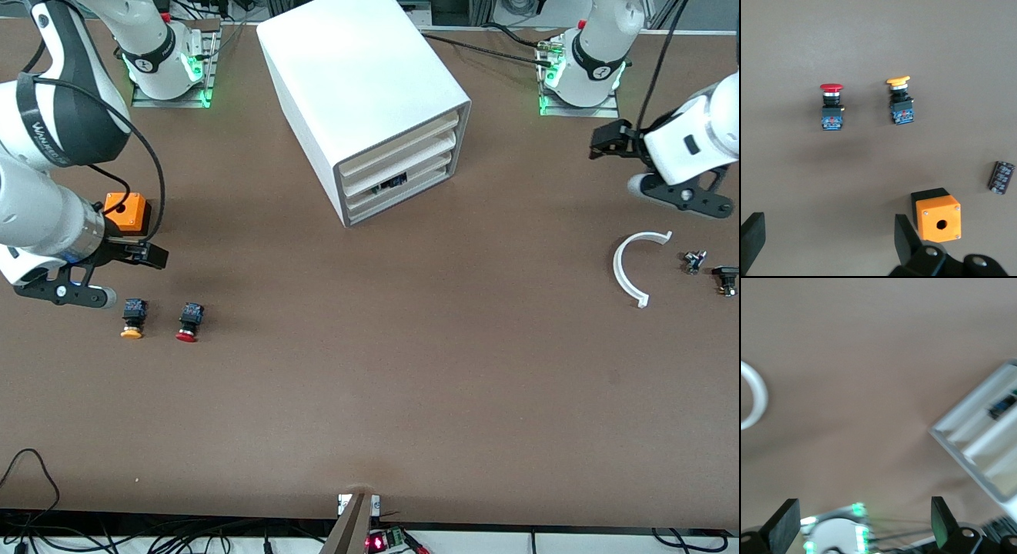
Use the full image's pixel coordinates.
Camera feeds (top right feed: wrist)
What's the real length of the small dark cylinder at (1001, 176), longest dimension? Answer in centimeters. 6.6
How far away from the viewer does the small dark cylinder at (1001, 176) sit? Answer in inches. 17.2
